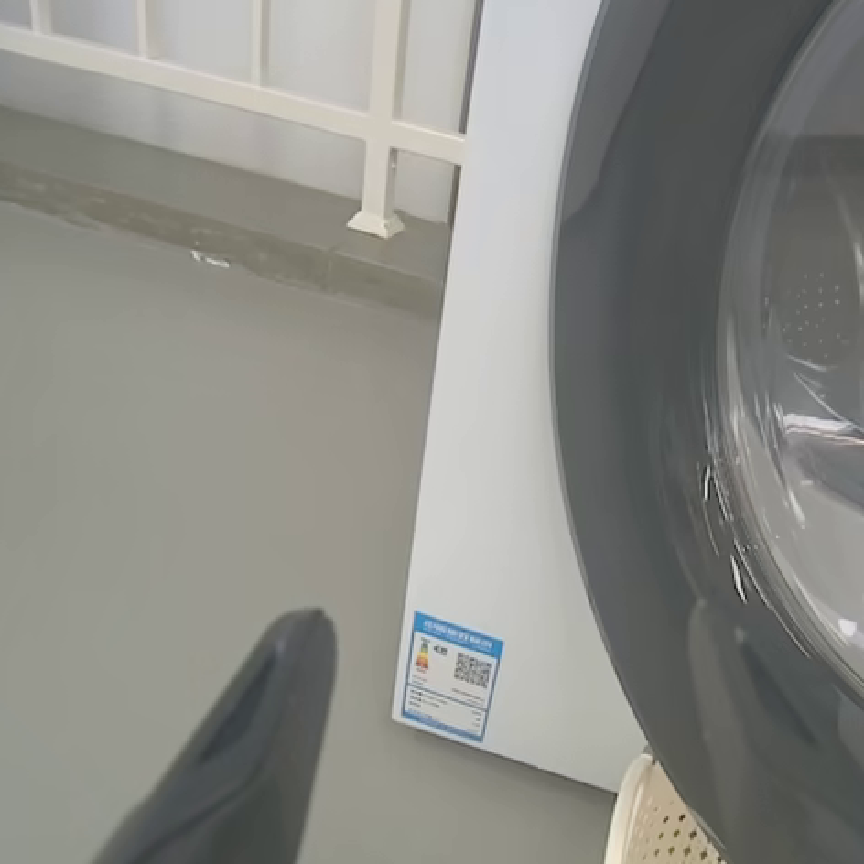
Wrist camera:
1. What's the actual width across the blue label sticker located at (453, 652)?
Best guess: 6.2 cm.
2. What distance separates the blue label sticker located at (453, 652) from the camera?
I'd estimate 61.4 cm.
